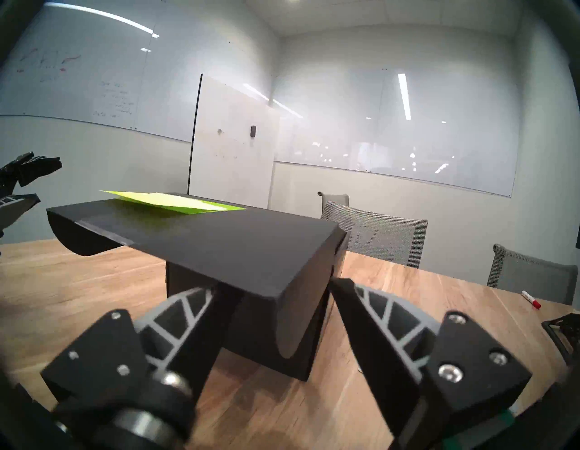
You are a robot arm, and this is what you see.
I want the one farther from the camera, point [467, 189] or point [371, 112].
point [371, 112]

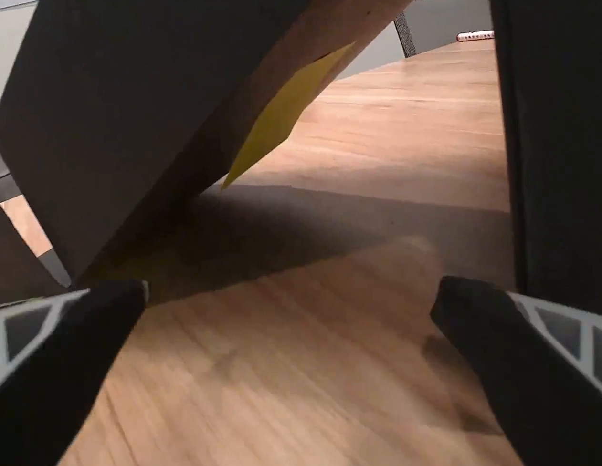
I want the one farther from the camera, point [107, 344] or point [34, 43].
point [34, 43]

